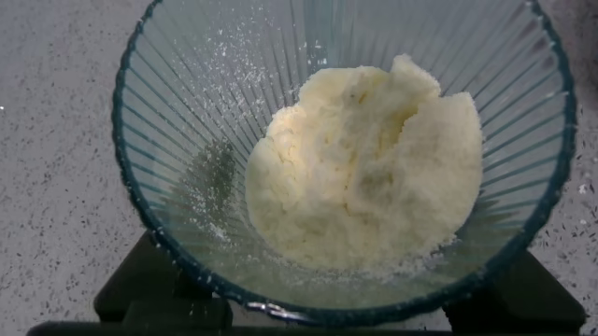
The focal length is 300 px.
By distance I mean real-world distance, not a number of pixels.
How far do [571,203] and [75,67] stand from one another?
1.217 ft

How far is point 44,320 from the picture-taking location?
187 mm

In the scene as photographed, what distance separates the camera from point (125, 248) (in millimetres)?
195

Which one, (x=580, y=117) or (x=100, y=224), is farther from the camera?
(x=100, y=224)

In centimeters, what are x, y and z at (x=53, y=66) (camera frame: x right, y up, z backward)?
(-21.5, 9.0, -26.8)

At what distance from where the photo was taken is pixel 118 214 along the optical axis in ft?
0.669

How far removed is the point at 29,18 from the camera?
29.9cm

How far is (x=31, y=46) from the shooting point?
0.930 ft

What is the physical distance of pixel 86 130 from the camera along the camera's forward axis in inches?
9.25

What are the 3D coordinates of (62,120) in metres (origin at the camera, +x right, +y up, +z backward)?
(-0.188, 0.037, -0.243)

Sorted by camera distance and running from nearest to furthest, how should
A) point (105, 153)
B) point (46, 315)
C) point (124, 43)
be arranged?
point (46, 315) < point (105, 153) < point (124, 43)

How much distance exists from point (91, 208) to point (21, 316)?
75 mm

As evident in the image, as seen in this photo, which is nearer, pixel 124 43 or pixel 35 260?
pixel 35 260

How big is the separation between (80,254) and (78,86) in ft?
0.474

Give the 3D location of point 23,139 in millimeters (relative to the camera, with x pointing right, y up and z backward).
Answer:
(-219, 22, -243)

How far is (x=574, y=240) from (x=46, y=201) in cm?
33.1

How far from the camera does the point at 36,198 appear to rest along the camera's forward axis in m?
0.220

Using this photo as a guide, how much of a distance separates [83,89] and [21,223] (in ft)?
0.374

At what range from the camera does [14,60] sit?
0.280m

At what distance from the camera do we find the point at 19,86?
0.875 ft

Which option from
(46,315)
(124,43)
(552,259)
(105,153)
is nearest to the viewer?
(552,259)

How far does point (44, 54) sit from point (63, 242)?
18.6 cm

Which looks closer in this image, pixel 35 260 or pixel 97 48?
pixel 35 260
